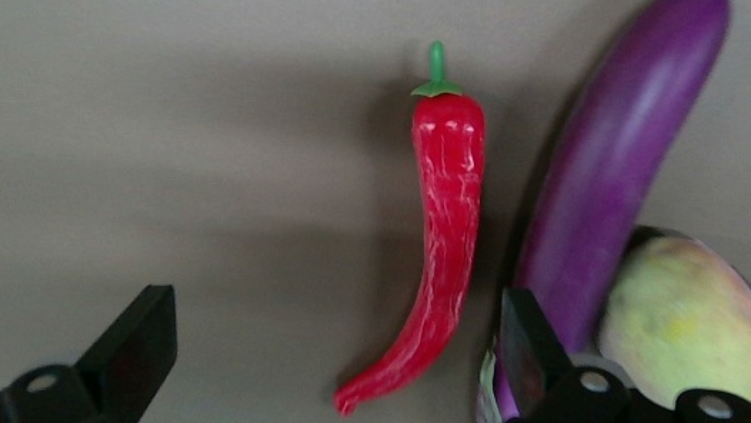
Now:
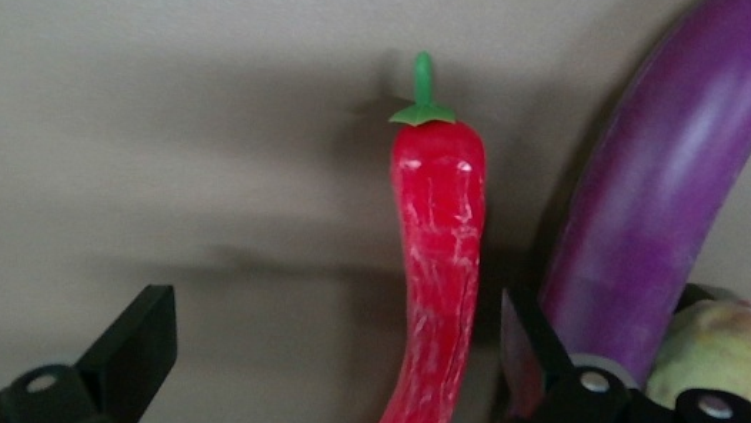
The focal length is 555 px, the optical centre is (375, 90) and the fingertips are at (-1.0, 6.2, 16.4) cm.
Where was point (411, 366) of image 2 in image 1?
[428, 282]
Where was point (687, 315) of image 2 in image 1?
[641, 246]
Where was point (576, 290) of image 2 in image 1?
[553, 223]
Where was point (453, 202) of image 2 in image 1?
[460, 154]
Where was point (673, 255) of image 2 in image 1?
[625, 193]
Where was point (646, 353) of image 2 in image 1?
[605, 270]
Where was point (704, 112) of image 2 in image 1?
[651, 87]
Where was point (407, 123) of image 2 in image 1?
[425, 95]
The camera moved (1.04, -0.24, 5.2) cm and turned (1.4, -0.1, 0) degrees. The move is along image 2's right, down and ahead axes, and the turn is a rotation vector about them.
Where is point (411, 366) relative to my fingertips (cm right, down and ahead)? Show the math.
In image 1: (428, 282)
Lens distortion: small
Corrected for the turn = (428, 282) rotated by (-1.4, 0.1, 0) degrees = (429, 297)
Parallax in y = 297 - 366 = -69 px
Pixels from centre = 297 - 90 = 207 px
Depth = (focal length × move down - pixels from centre × move ahead) / parallax = (555 × (-0.24) - 207 × 5.2) / (-69) = (-133.2 - 1076.4) / (-69) = -1209.6 / (-69) = 17.5 cm
Right of the camera = (x - centre x) × depth / focal length = (411 - 375) × 17.5 / 555 = 1.1 cm
Down from the camera = (y - centre y) × depth / focal length = (366 - 90) × 17.5 / 555 = 8.7 cm
Offset = (right, down, depth) - fingertips = (1.1, 8.7, 17.5) - (-1.0, 6.2, 16.4) = (2.1, 2.5, 1.1) cm
Between the fingers? no
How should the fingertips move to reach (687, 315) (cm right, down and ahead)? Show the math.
In image 1: (641, 246)
Lens distortion: small
Corrected for the turn = (641, 246) rotated by (-1.4, 0.1, 0) degrees = (644, 261)
Parallax in y = 261 - 315 = -54 px
Pixels from centre = 261 - 90 = 171 px
Depth = (focal length × move down - pixels from centre × move ahead) / parallax = (555 × (-0.24) - 171 × 5.2) / (-54) = (-133.2 - 889.2) / (-54) = -1022.4 / (-54) = 18.9 cm
Right of the camera = (x - centre x) × depth / focal length = (687 - 375) × 18.9 / 555 = 10.6 cm
Down from the camera = (y - centre y) × depth / focal length = (315 - 90) × 18.9 / 555 = 7.7 cm
Offset = (right, down, depth) - fingertips = (10.6, 7.7, 18.9) - (-1.0, 6.2, 16.4) = (11.6, 1.5, 2.5) cm
Between the fingers? no
